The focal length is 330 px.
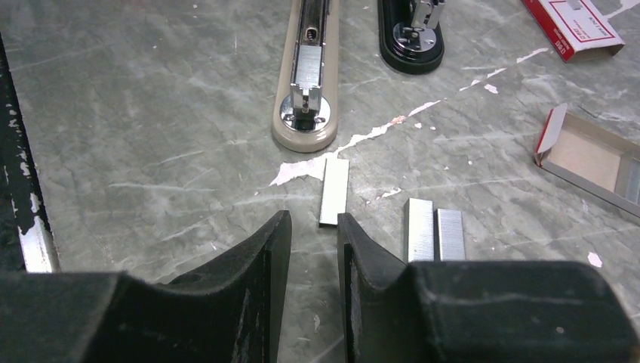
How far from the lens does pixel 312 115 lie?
0.575 feet

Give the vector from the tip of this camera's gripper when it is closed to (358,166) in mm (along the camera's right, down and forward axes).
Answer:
(23, -26, 29)

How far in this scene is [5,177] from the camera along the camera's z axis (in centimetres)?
16.4

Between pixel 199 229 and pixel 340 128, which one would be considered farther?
pixel 340 128

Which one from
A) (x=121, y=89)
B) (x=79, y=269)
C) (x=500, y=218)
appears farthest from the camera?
(x=121, y=89)

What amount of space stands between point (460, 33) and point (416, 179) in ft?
0.41

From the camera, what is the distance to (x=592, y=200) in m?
0.18

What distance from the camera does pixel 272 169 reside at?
0.17m

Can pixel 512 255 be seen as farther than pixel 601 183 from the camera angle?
No

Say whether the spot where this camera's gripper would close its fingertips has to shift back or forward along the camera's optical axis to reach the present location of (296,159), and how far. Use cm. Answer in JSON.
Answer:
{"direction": "forward", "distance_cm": 2.9}

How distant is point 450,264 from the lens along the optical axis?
34 mm

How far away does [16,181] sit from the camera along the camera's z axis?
0.536ft

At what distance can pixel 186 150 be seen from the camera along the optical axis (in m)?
0.18

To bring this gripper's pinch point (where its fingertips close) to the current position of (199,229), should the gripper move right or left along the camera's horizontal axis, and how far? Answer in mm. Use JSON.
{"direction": "left", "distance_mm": 56}

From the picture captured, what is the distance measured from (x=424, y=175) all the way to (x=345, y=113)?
2.30 inches

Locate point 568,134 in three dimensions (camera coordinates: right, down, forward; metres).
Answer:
(0.146, -0.028, 0.196)

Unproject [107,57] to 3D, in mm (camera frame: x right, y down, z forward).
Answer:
(-137, -77, 204)

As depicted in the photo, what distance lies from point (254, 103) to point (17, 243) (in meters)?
0.13

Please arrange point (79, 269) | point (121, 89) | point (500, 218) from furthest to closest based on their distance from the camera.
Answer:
point (121, 89), point (500, 218), point (79, 269)

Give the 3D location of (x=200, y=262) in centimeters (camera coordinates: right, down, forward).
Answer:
(-5.8, 3.8, 15.2)

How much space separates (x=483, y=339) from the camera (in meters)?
0.03

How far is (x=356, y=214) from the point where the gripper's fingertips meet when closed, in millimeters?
27

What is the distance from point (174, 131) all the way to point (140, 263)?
7.3 cm

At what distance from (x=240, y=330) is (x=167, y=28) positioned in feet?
0.72

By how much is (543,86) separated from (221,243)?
0.722ft

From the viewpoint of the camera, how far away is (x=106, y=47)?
0.21m

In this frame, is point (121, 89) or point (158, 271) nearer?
point (158, 271)
